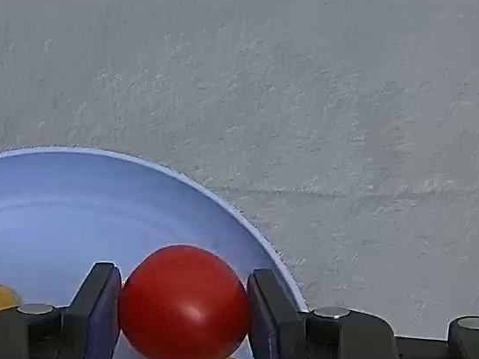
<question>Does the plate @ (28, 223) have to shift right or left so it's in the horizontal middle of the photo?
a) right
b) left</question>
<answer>a</answer>
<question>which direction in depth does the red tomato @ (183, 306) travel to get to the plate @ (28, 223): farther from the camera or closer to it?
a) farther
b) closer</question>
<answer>a</answer>
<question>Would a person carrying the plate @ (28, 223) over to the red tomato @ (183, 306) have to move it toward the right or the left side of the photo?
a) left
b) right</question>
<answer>b</answer>
